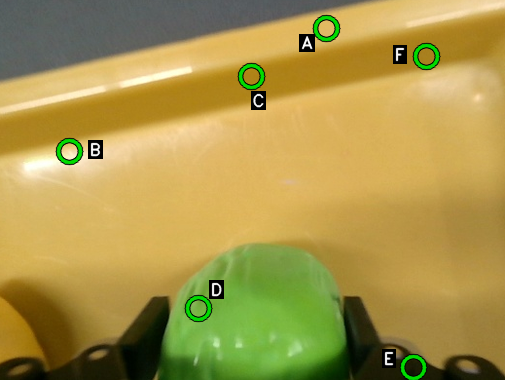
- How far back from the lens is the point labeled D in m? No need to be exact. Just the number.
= 0.12
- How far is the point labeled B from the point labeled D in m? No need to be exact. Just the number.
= 0.11
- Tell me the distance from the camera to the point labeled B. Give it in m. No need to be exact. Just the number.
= 0.19
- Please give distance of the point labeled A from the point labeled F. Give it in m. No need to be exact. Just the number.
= 0.05
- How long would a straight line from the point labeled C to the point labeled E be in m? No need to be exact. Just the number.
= 0.12
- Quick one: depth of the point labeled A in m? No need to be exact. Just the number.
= 0.15
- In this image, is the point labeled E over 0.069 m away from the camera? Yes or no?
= yes
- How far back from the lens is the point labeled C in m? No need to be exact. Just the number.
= 0.16
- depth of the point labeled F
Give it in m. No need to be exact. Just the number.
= 0.16
